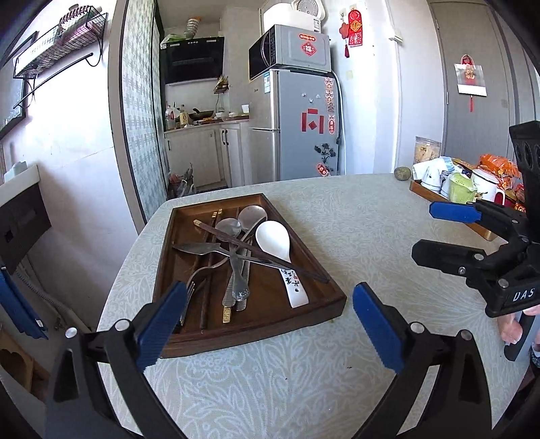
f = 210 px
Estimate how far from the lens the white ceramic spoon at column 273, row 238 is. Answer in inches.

About 10.4 inches

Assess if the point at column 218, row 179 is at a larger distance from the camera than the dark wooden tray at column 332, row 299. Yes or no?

Yes

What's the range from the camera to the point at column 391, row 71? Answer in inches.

About 27.3 inches

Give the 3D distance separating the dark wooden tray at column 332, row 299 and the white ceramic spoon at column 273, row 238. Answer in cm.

About 11.9 centimeters

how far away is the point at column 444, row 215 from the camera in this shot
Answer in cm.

About 15.2 centimeters

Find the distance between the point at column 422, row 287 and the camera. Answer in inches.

About 7.6 inches

